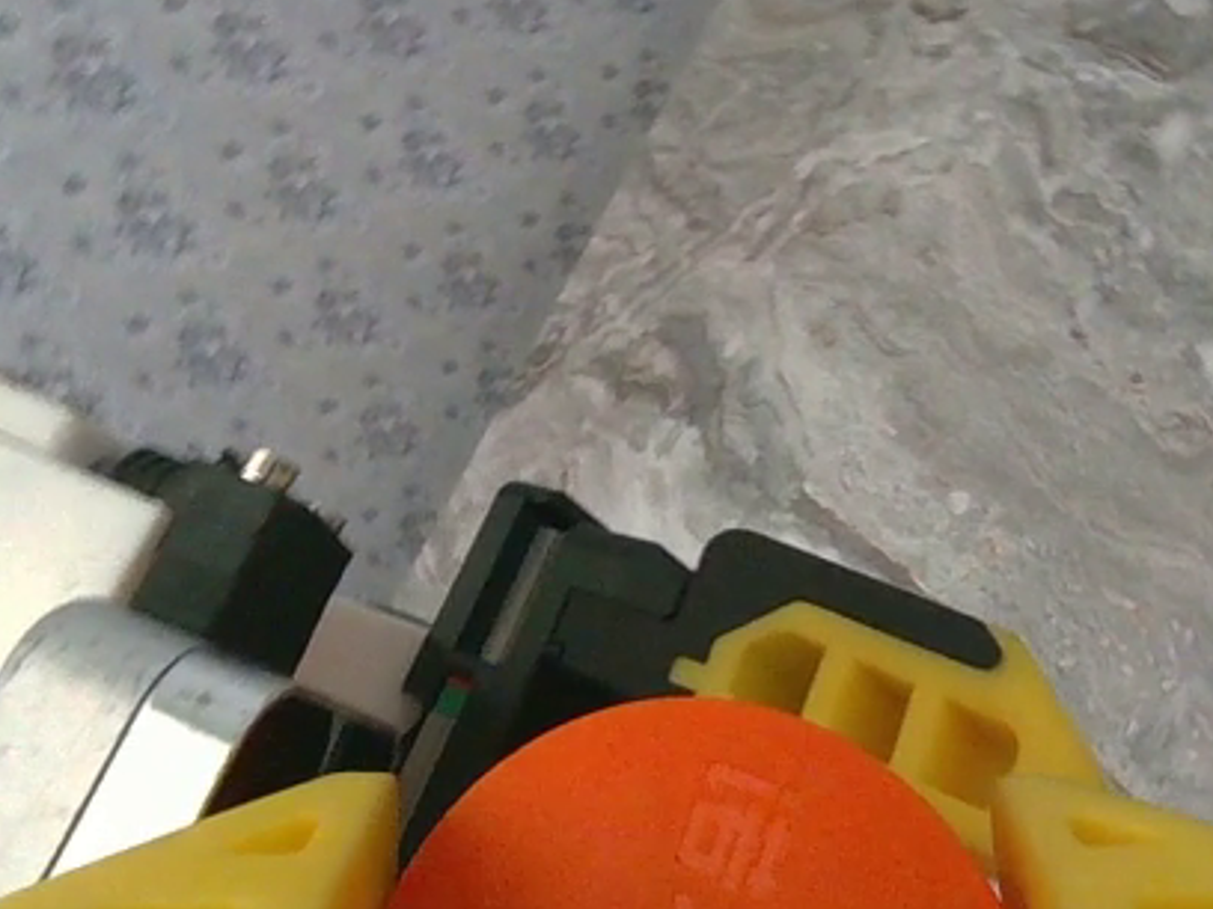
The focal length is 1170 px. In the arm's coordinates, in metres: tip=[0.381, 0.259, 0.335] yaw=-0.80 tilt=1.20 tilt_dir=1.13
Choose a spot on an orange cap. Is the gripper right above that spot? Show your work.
Orange cap: at (685, 904)
Spot straight below the gripper: (692, 832)
Gap right in the image ≈ 0.008 m
Gap up in the image ≈ -0.008 m
Image right, in the arm's axes = (cos(yaw), sin(yaw)) = (cos(-0.80), sin(-0.80)) = (0.697, -0.717)
Image up, in the arm's axes = (-sin(yaw), cos(yaw)) = (0.717, 0.697)
Move = gap right × image right + gap up × image up = 0.008 × (0.697, -0.717) + (-0.008) × (0.717, 0.697) = (0.000, -0.011) m
Goal = tip + move = (0.381, 0.259) + (0.000, -0.011) = (0.381, 0.248) m
Distance to move = √(0.000² + (-0.011)²) = 0.011 m
Lined up (within 0.02 m)? 0.011 < 0.02, so yes
